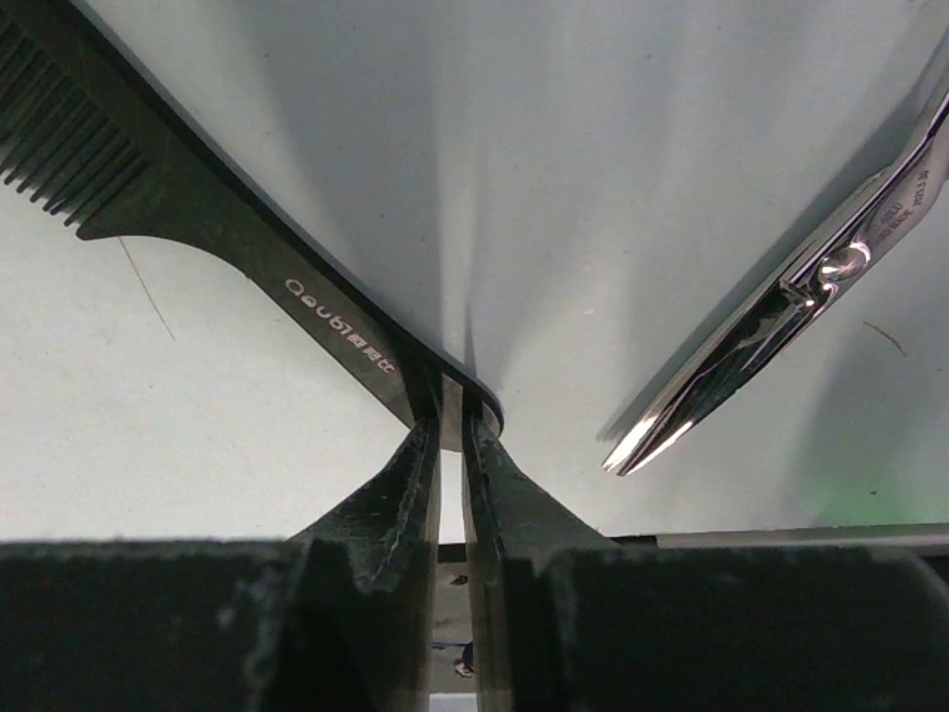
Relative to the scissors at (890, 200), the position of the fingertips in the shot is lower.
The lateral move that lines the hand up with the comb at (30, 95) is 0.06m left.
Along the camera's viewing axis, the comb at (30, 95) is 0.10m out.
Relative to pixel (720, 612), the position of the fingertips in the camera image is higher.
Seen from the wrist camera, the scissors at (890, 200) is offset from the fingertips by 0.07m right.
